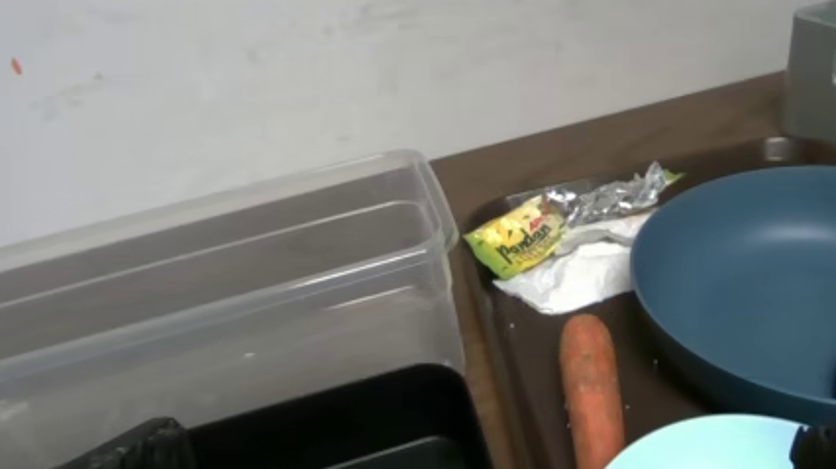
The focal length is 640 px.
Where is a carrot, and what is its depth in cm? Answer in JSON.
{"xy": [585, 354], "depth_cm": 31.6}
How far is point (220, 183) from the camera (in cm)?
58.7
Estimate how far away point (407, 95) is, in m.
0.598
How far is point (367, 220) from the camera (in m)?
0.407
